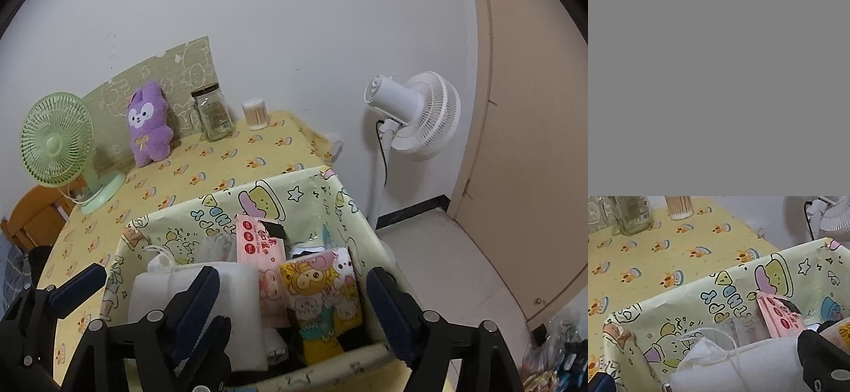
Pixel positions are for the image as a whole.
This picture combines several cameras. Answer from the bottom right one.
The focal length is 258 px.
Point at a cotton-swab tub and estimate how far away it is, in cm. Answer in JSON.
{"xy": [678, 202], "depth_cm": 52.3}
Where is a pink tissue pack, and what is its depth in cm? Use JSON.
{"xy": [779, 315], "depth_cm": 17.5}
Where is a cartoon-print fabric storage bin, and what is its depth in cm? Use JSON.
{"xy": [698, 298], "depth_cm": 18.0}
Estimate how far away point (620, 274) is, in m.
0.402
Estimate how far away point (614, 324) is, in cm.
16.3
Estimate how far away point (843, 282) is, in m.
0.196
